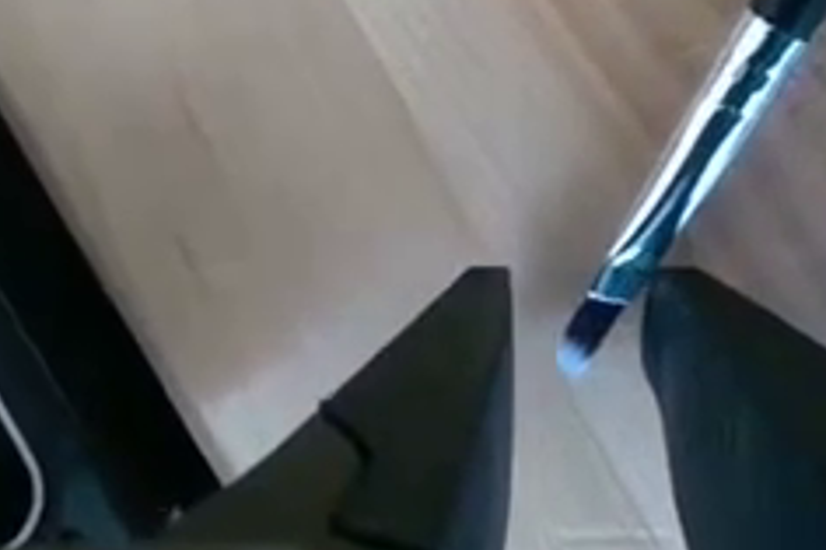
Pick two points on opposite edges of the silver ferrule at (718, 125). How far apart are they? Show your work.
Actual size ≈ 2.5 cm
Edge pixels: (615, 301), (775, 29)
Apparent size = sqrt((775 - 615)^2 + (301 - 29)^2) = 316 px
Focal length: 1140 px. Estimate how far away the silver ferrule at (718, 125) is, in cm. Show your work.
Depth = focal length * actual size / apparent size = 1140 * 2.5 / 316 = 9.0 cm
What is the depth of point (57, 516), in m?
0.109
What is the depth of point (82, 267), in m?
0.105
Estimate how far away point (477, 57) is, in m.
0.087
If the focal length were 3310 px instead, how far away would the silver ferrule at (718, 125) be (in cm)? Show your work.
Depth = focal length * actual size / apparent size = 3310 * 2.5 / 316 = 26.2 cm
